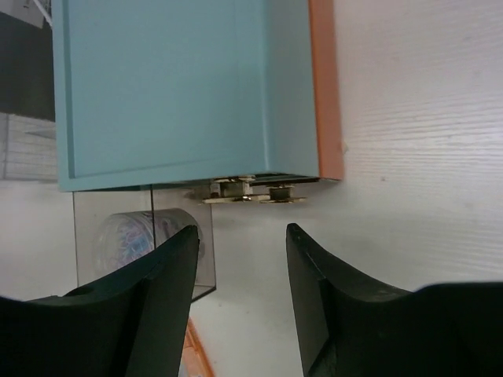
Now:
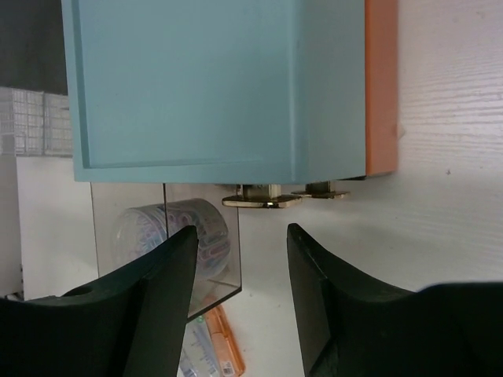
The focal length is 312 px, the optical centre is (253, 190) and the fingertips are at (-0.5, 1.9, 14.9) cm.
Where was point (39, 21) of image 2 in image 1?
[15, 49]
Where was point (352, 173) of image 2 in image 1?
[309, 173]
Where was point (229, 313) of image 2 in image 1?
[198, 326]
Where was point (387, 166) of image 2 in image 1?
[336, 173]
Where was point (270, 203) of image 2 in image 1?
[245, 197]
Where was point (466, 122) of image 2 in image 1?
[393, 138]
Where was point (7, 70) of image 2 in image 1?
out of view
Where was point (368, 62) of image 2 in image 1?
[317, 88]
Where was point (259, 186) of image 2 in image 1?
[235, 183]
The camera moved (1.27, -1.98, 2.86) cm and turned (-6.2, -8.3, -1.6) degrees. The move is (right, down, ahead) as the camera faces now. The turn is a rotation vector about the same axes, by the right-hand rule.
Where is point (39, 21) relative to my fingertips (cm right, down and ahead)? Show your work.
In image 1: (15, 49)
Lens distortion: small
Without the rotation = (15, 49) rotated by (6.2, 8.3, 1.6) degrees = (74, 16)
Parallax in x = 74 − 39 = 35 px
Pixels from centre = 74 − 253 = -179 px
Depth = (focal length × move right − pixels from centre × move ahead) / parallax = (312 × 1.27 − (-179) × 2.86) / 35 = (396.24 − (-511.94)) / 35 = 908.18 / 35 = 25.9 cm
Right of the camera ≈ -18.0 cm
Down from the camera ≈ -14.3 cm
From the fingertips = (right, down, depth) − fingertips = (-18.0, -14.3, 25.9) − (-0.5, 1.9, 14.9) = (-17.5, -16.2, 11.0) cm
Between the fingers? no
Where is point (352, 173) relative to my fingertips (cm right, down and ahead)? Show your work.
In image 1: (309, 173)
Lens distortion: small
Without the rotation = (309, 173) rotated by (6.2, 8.3, 1.6) degrees = (359, 140)
Parallax in y = 140 − 173 = -33 px
Pixels from centre = 140 − 190 = -50 px
Depth = (focal length × move down − pixels from centre × move ahead) / parallax = (312 × (-1.98) − (-50) × 2.86) / (-33) = (-617.76 − (-143)) / (-33) = -474.76 / (-33) = 14.4 cm
Right of the camera = (x − centre x) × depth / focal length = (352 − 253) × 14.4 / 312 = 4.6 cm
Down from the camera = (y − centre y) × depth / focal length = (173 − 190) × 14.4 / 312 = -0.8 cm
From the fingertips = (right, down, depth) − fingertips = (4.6, -0.8, 14.4) − (-0.5, 1.9, 14.9) = (5.1, -2.7, -0.5) cm
Between the fingers? no
